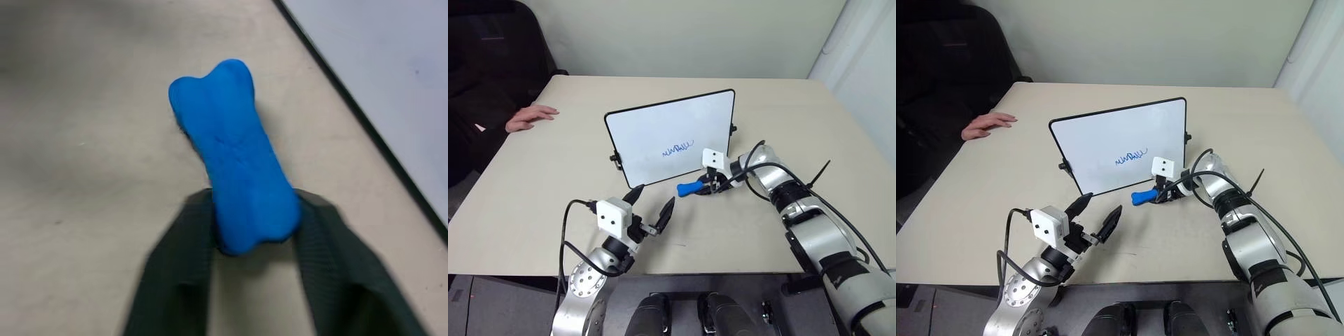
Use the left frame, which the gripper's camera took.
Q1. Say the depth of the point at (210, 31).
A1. 5.8 in

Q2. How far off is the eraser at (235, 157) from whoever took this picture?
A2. 3.8 in

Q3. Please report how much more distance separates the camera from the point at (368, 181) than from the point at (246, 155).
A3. 1.1 in

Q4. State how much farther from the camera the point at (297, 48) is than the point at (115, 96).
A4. 1.3 in

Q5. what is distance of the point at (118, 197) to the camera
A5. 4.1 in

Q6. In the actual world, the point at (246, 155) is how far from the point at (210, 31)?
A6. 3.4 in

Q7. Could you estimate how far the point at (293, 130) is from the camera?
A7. 5.2 in

